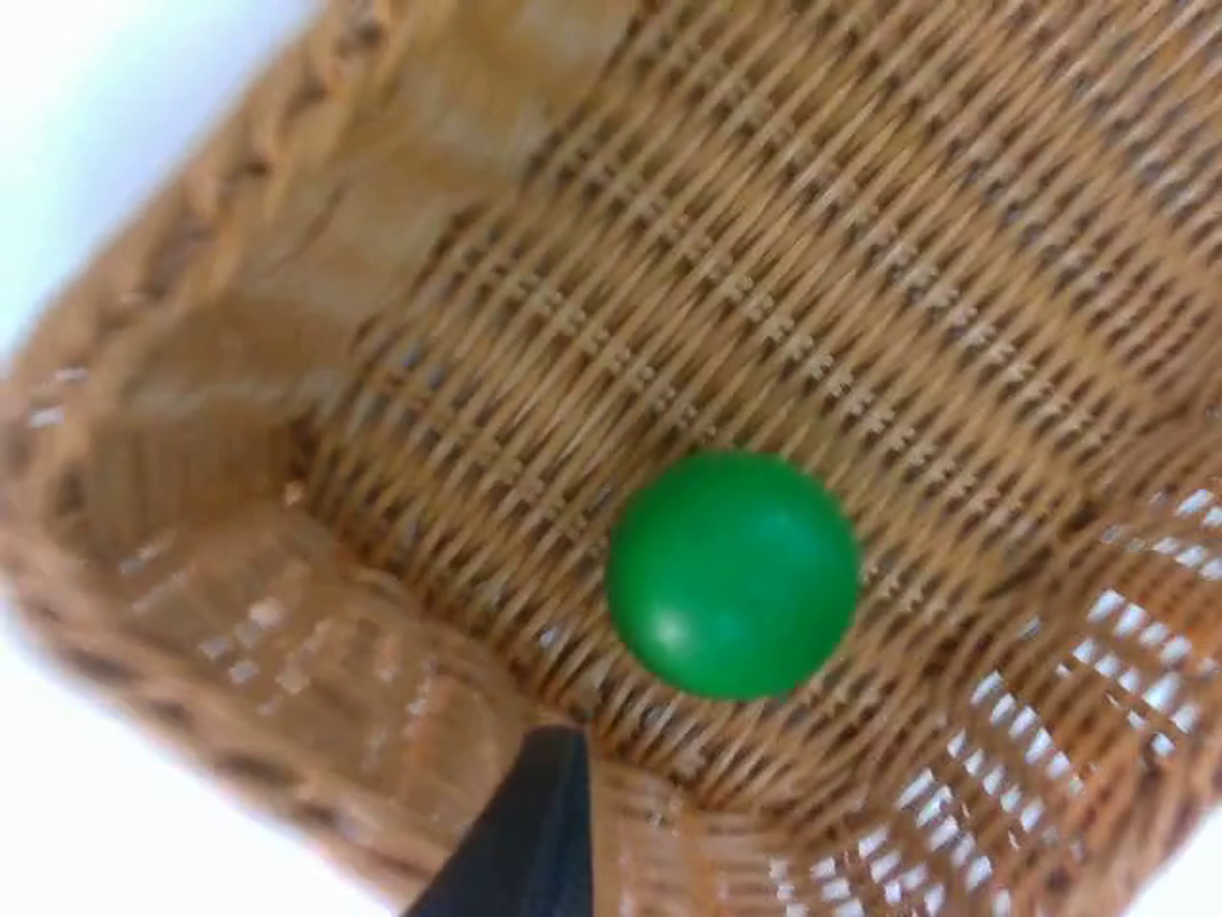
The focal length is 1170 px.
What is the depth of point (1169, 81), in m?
0.221
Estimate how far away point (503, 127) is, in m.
0.200
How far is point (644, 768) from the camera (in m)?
0.237
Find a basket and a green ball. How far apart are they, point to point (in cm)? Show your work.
Basket: at (503, 256), depth ≈ 21.7 cm
Green ball: at (736, 554), depth ≈ 20.3 cm
Difference across the image ≈ 6.9 cm
Depth difference = 21.7 - 20.3 = 1.4 cm
Total distance = √(difference across the image² + depth difference²) = √(6.9² + 1.4²) = 7.0 cm
